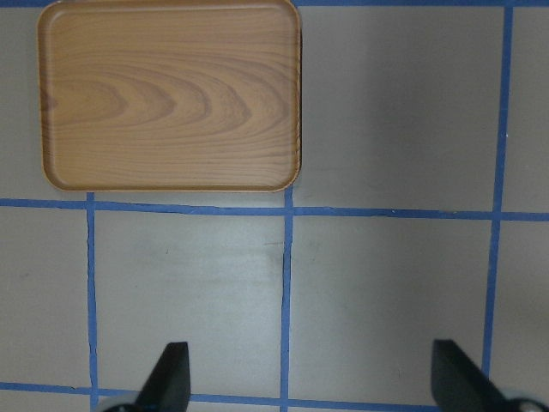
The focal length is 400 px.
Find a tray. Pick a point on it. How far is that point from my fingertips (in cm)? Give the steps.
Where the fingertips would meet: pixel (307, 349), depth ≈ 16.0 cm
Tray: pixel (168, 94), depth ≈ 46.8 cm
Ahead = object depth - fingertip depth = 46.8 - 16.0 = 30.8 cm
Right of the fingertips ≈ -14.1 cm
Down from the fingertips ≈ -18.9 cm
Straight-line distance = sqrt(ahead^2 + right^2 + down^2) = sqrt(30.8^2 + (-14.1)^2 + (-18.9)^2) = 38.8 cm
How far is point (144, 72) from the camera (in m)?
0.467
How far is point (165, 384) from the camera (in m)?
0.119
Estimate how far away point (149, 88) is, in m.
0.469
